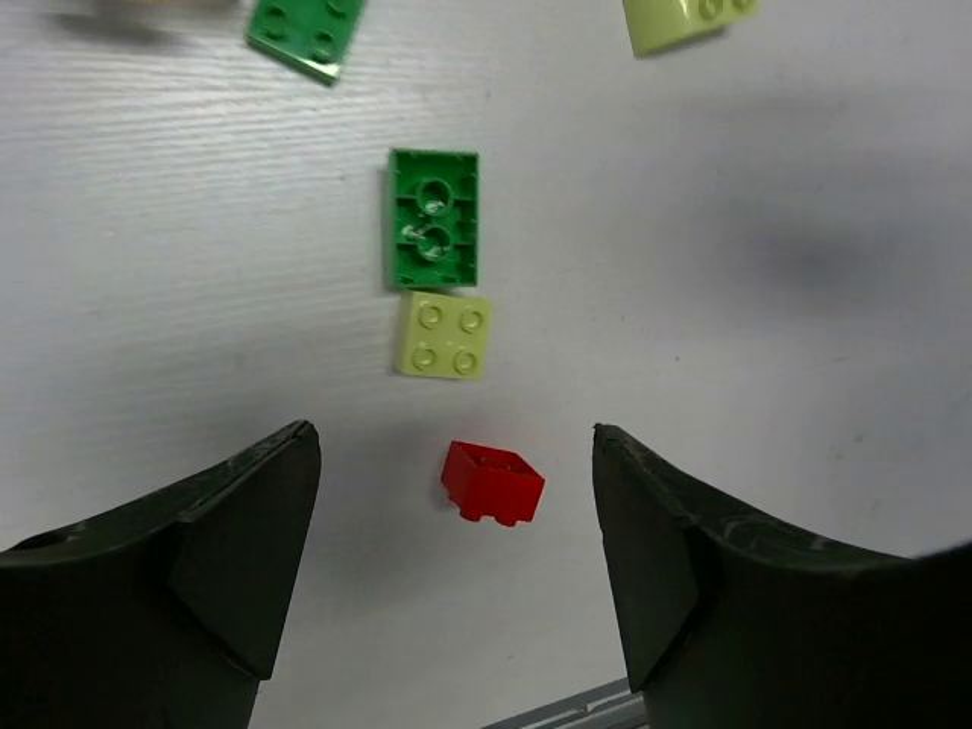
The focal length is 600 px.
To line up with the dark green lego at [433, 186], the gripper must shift left.
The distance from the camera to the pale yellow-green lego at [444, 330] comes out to 22.6 centimeters.
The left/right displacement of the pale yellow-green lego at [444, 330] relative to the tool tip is 0.7 centimeters left.
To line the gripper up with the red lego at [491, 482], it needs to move 1.2 centimeters right.
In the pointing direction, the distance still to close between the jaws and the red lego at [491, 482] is 3.2 centimeters.
